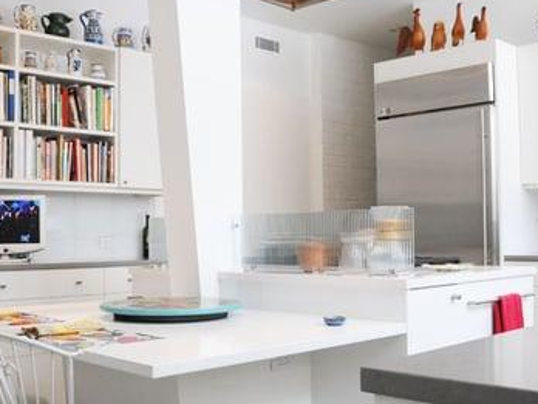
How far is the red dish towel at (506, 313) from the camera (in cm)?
257.8
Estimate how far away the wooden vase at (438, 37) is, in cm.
500.4
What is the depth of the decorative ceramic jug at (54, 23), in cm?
454.3
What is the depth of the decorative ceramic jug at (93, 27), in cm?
471.5
